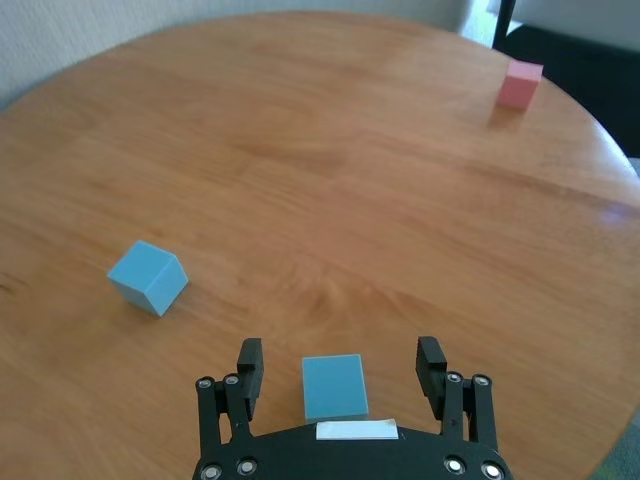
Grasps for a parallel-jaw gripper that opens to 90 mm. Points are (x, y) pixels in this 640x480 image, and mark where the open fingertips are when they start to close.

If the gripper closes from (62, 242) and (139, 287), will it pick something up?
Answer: No

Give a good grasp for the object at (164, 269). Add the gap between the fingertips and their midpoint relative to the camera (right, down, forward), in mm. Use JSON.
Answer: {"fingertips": [[131, 334], [189, 249]], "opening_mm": 68, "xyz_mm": [-99, 29, 255]}

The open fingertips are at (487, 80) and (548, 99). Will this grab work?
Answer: Yes

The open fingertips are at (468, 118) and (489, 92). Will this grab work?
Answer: No

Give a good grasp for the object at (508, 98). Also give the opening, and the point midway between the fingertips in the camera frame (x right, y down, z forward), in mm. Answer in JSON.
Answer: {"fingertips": [[488, 88], [542, 99]], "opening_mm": 51, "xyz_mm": [198, -149, 385]}

